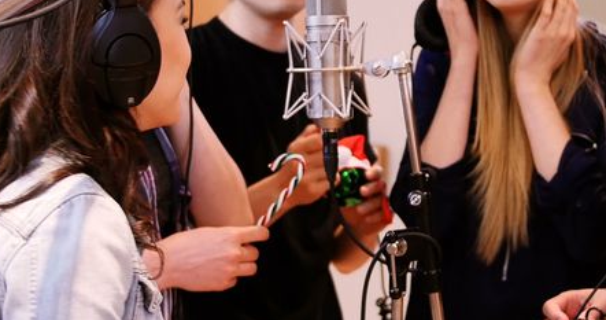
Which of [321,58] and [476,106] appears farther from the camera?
[476,106]

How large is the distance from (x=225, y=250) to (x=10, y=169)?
0.56 m

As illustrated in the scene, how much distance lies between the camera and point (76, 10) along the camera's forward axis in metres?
1.25

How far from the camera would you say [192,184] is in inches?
74.0

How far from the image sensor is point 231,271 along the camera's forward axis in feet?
5.59

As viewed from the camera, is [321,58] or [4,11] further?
[321,58]

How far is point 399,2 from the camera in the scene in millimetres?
3732

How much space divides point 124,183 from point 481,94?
0.89 m

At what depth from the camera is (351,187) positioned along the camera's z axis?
199 cm

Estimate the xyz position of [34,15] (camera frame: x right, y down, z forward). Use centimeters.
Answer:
(-24, -13, 104)

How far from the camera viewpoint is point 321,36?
144 centimetres

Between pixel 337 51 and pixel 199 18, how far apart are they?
8.29 feet

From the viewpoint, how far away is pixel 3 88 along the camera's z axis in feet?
4.08

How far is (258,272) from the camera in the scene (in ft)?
6.69

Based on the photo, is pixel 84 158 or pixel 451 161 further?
pixel 451 161

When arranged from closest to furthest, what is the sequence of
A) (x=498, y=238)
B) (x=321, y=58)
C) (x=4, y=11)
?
1. (x=4, y=11)
2. (x=321, y=58)
3. (x=498, y=238)

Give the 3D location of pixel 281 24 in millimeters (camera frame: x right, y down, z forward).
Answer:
(-39, -259, 2178)

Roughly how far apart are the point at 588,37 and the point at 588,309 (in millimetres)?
638

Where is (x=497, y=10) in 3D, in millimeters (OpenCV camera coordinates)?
(351, -270, 2029)

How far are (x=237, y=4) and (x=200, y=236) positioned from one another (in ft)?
1.96

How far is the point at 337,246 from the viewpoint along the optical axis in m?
2.15

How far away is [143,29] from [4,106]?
0.17 m

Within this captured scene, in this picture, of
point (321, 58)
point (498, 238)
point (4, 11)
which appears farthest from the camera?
point (498, 238)
